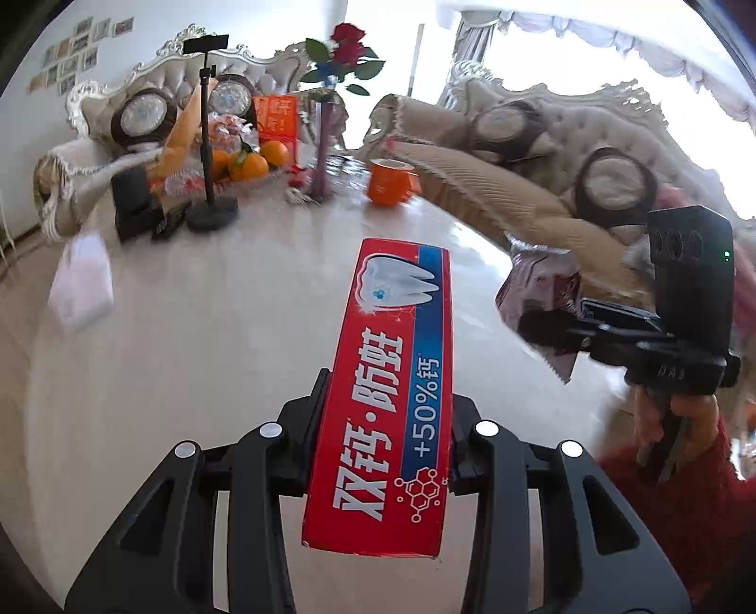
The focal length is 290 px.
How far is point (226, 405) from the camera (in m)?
0.203
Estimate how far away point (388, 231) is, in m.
0.465
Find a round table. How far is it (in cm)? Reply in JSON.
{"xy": [189, 340], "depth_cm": 24.4}
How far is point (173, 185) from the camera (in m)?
0.463
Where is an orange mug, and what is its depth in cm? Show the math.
Location: (390, 184)
Opposite edges: (368, 181), (411, 186)
Span in the image = sqrt((411 - 368)^2 + (186 - 181)^2) = 43 px
Actual span: about 8.1 cm
Distance = focal length * actual span / span in the image = 290 * 8.1 / 43 = 54.6 cm
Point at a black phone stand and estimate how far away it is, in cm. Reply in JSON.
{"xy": [210, 213], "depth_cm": 41.4}
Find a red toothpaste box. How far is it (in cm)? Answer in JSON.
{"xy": [392, 378], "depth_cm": 8.6}
